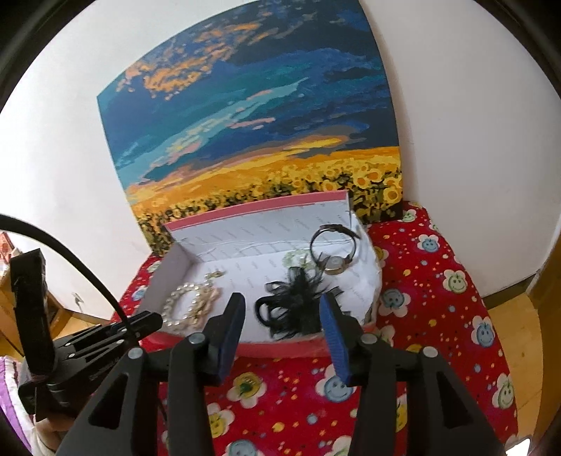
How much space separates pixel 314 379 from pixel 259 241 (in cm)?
20.6

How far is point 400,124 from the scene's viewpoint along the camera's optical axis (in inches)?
10.61

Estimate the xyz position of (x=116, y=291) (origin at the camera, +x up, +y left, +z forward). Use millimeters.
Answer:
(-198, 673, 673)

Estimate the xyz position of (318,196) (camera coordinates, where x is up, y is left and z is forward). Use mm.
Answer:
(55, -44, 248)

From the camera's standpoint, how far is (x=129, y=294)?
13.35 inches

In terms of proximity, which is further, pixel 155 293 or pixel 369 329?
pixel 155 293

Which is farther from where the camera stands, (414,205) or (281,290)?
(414,205)

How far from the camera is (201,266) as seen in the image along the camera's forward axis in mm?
346

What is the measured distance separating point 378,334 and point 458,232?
0.349 meters

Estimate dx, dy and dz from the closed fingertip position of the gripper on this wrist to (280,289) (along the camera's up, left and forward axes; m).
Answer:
(-0.009, 0.002, 0.082)

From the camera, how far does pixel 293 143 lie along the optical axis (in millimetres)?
275

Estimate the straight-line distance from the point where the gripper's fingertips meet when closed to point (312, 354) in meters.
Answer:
0.084

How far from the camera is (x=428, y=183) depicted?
31.4 cm

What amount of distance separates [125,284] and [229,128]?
675 millimetres

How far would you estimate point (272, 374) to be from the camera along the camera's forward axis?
18.1cm

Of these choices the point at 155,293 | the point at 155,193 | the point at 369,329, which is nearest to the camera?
the point at 369,329

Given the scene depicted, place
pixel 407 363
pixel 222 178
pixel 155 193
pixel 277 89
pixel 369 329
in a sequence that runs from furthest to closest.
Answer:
pixel 155 193
pixel 222 178
pixel 277 89
pixel 369 329
pixel 407 363

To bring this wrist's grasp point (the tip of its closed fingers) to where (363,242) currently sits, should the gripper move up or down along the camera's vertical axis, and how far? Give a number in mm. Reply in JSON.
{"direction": "up", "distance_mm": 37}

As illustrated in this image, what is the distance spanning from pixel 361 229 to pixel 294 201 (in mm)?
87

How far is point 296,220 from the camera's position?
280mm

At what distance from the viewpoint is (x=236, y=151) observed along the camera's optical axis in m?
0.289

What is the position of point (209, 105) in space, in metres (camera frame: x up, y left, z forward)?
(0.199, 0.105, 0.253)

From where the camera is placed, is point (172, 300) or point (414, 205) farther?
point (414, 205)

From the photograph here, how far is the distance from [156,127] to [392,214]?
410mm

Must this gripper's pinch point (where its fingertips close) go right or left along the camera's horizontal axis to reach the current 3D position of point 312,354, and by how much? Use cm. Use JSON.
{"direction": "right", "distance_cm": 2.7}

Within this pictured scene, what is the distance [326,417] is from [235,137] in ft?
1.139

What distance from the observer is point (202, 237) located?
32.0 cm
